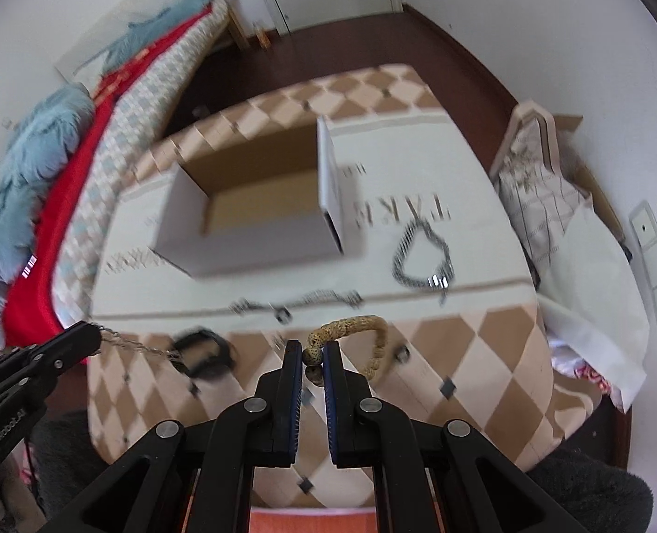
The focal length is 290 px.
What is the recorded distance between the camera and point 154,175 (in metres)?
0.415

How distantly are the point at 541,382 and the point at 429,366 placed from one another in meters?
0.109

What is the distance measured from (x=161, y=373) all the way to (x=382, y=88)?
0.481 m

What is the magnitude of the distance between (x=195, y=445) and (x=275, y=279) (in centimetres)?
22.0

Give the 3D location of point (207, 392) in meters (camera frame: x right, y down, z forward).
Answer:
(-0.119, 0.125, 0.246)

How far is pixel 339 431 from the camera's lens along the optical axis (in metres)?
0.071

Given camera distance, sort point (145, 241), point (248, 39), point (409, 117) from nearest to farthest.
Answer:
1. point (409, 117)
2. point (145, 241)
3. point (248, 39)

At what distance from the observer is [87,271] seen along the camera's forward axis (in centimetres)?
40.1

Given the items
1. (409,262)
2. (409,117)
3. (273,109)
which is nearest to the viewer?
(409,262)

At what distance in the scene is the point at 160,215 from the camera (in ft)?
0.837

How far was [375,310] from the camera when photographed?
0.800 ft

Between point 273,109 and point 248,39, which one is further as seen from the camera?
point 248,39

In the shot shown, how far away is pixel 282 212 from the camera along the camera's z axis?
306 mm

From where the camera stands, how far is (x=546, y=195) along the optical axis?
490 millimetres

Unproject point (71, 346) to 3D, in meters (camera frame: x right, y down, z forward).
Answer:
(-0.151, 0.046, 0.112)

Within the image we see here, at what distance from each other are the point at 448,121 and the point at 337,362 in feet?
1.128

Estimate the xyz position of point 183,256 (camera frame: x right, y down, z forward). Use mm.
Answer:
(-141, -10, 256)

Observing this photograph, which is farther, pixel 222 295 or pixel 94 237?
pixel 94 237

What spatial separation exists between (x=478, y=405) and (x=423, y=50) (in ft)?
5.285

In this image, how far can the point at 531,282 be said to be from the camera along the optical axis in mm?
221

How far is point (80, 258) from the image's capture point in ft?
1.296

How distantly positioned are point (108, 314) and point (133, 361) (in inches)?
3.87

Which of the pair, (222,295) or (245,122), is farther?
(245,122)
